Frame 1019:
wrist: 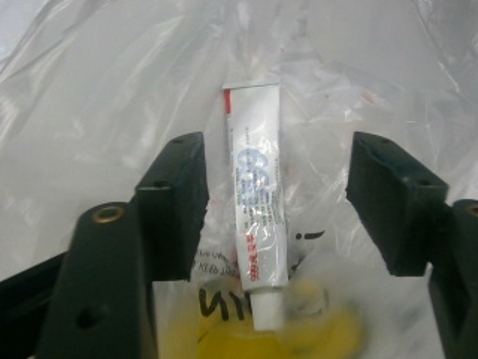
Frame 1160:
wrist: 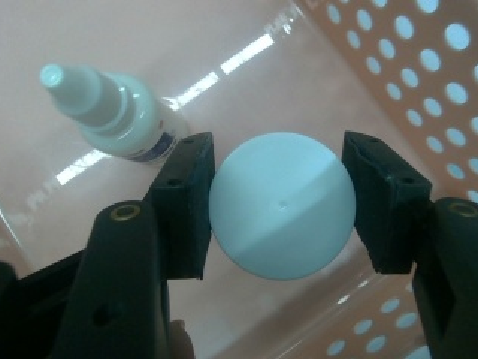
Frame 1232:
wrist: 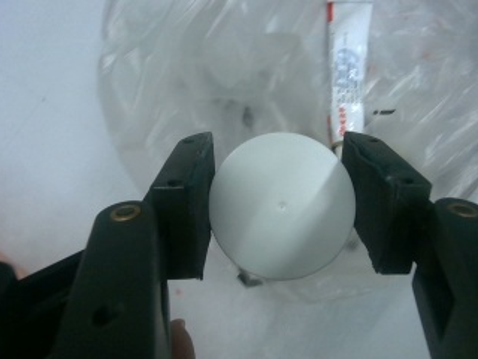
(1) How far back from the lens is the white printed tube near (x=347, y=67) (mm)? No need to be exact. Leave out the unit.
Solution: 223
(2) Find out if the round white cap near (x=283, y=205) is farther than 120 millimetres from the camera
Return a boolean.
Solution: false
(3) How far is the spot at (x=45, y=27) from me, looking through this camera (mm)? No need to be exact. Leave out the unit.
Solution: 256
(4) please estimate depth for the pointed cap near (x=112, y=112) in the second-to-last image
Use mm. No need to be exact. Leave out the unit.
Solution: 107
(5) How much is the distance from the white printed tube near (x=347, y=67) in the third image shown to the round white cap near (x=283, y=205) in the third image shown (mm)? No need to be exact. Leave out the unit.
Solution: 178
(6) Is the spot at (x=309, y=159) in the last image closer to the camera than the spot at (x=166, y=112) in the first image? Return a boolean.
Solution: true
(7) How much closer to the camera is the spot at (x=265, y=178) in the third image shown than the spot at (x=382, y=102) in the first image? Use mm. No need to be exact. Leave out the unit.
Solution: 104
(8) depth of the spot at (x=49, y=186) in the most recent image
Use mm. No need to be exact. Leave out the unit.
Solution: 239
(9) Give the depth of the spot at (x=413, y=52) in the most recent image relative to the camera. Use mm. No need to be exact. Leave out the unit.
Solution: 224
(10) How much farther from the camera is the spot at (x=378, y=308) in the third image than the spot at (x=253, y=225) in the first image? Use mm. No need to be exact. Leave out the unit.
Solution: 55
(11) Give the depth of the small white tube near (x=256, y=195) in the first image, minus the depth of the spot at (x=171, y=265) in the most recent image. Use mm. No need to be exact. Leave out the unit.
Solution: 82
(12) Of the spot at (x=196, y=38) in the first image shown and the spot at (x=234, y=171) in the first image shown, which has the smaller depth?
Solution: spot at (x=234, y=171) in the first image shown
